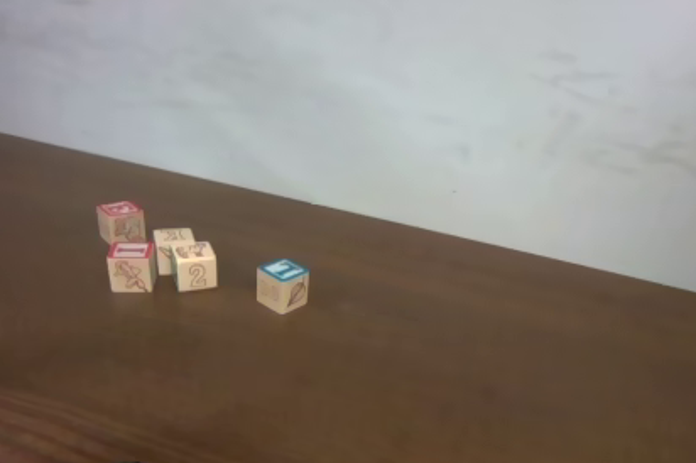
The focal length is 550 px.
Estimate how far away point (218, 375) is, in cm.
36.8
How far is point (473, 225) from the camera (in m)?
0.626
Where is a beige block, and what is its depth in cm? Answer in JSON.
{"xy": [281, 276], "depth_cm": 43.5}
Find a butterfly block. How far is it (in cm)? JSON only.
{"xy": [191, 256], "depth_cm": 44.2}
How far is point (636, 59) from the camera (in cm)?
51.4
